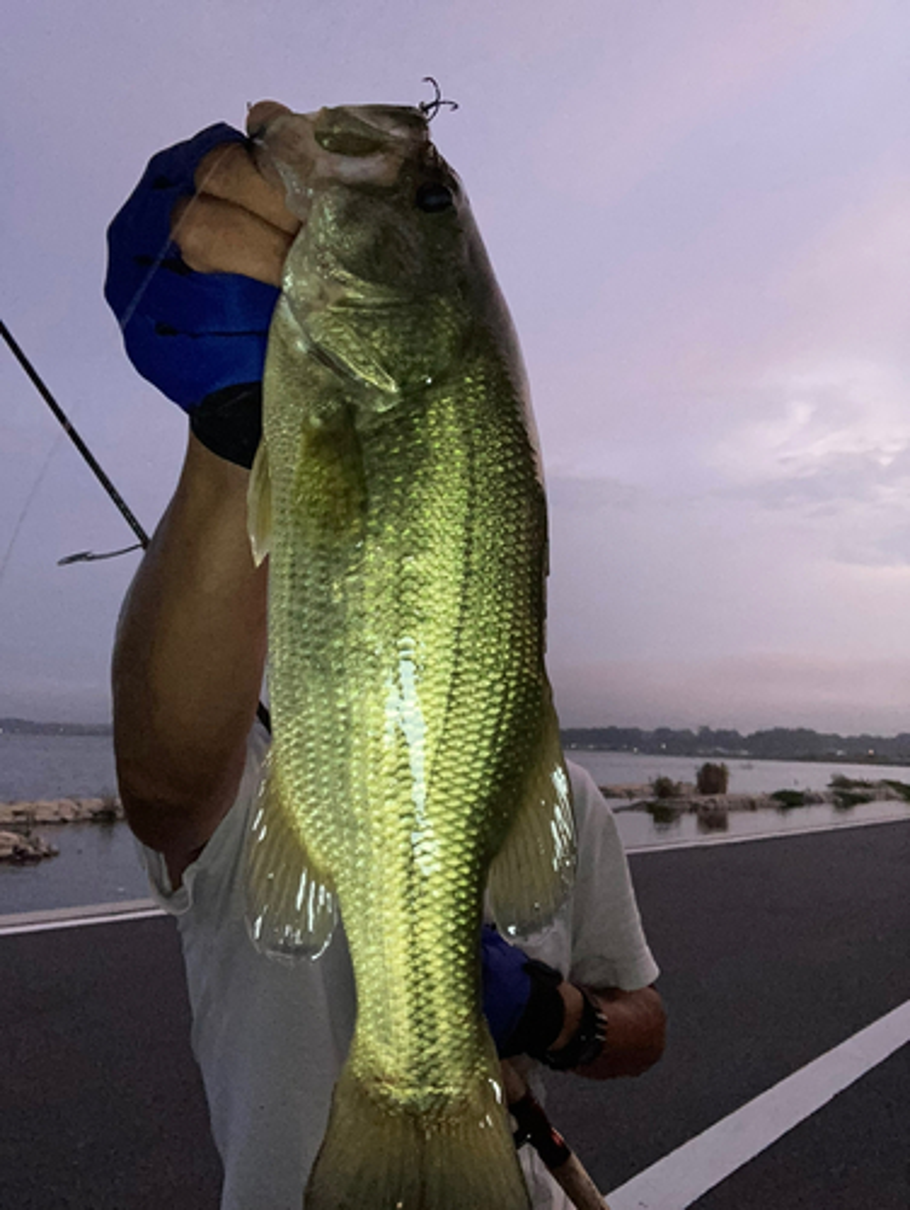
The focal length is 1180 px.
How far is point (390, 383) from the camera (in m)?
0.490
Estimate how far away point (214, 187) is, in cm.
50.1
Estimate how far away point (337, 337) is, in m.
0.487
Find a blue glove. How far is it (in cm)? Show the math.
Pixel: (189, 308)
Edge pixels: (151, 160), (233, 461)
Size in pixels = sqrt((233 - 151)^2 + (461 - 160)^2) = 312 px
Real size ≈ 14.0 cm
Depth = focal length * real size / size in pixels = 1180 * 14.0 / 312 = 52.9 cm
